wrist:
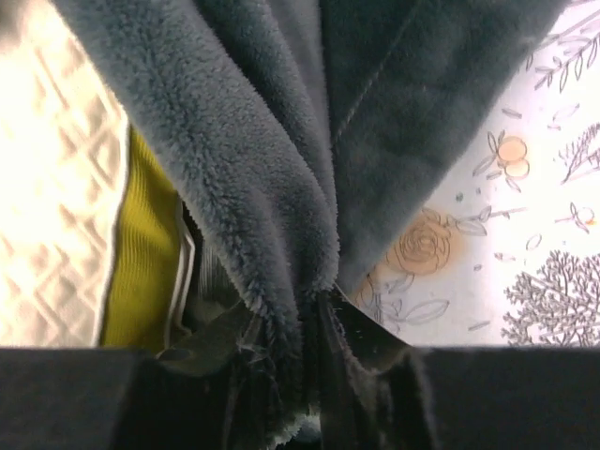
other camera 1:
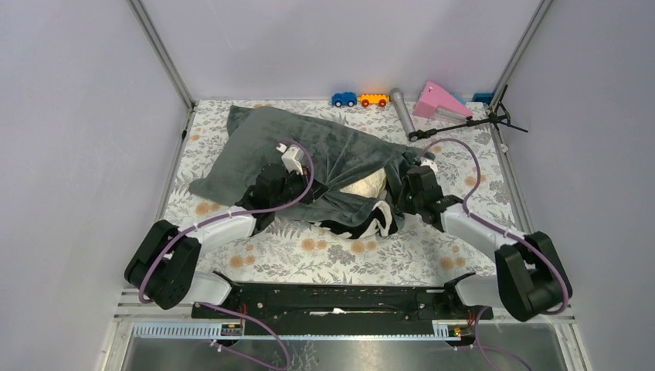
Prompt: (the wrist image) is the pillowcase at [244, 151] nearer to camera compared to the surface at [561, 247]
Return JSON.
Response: {"estimate": true}

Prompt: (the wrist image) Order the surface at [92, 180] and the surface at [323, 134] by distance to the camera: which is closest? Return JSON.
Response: {"estimate": "surface at [323, 134]"}

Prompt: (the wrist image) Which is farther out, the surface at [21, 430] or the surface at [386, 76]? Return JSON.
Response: {"estimate": "surface at [386, 76]"}

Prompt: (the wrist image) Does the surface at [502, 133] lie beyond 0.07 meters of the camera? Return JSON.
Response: {"estimate": true}

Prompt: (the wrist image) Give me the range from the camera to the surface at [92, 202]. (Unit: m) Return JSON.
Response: {"estimate_m": 0.174}

